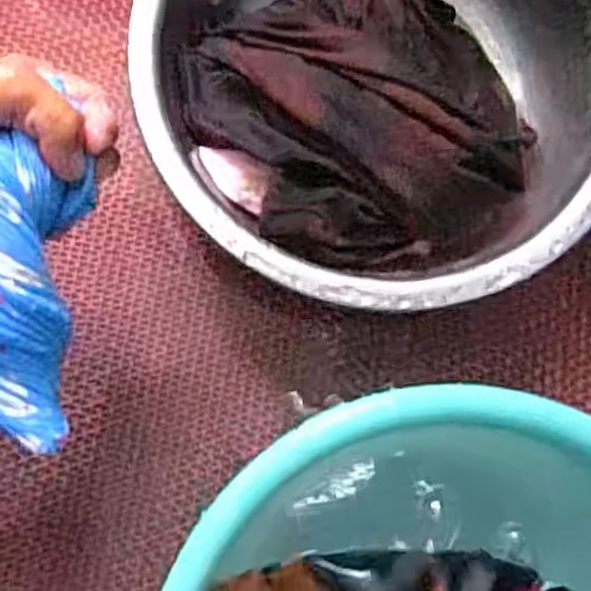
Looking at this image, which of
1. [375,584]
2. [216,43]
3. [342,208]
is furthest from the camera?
[216,43]

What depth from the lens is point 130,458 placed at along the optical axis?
53.6 centimetres

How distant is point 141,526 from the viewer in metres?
0.53

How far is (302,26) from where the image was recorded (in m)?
0.48

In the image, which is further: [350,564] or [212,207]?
[212,207]

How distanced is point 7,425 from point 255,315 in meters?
0.23

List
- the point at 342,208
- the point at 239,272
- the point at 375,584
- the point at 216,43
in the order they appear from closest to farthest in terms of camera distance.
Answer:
the point at 375,584 → the point at 342,208 → the point at 216,43 → the point at 239,272

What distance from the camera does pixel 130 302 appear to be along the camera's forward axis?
54.7 cm

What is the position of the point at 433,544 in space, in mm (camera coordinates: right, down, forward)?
(70, 126, 417)

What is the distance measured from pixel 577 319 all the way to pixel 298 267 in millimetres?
233

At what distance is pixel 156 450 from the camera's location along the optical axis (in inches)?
21.20

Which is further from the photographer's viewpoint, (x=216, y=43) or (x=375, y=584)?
(x=216, y=43)

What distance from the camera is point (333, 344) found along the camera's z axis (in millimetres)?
555

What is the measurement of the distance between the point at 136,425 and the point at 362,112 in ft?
0.87

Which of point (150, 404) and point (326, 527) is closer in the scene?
point (326, 527)

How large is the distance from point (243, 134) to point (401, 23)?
0.13m

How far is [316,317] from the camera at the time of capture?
54.9 cm

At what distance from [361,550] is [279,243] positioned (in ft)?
0.58

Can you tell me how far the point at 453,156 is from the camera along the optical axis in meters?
0.46

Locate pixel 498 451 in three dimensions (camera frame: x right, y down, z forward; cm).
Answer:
(10.6, 8.0, 42.2)

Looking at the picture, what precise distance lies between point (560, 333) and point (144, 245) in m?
0.31

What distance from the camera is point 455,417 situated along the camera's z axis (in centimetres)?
42.2

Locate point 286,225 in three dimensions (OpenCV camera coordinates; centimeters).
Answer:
(-0.6, -4.3, 45.9)
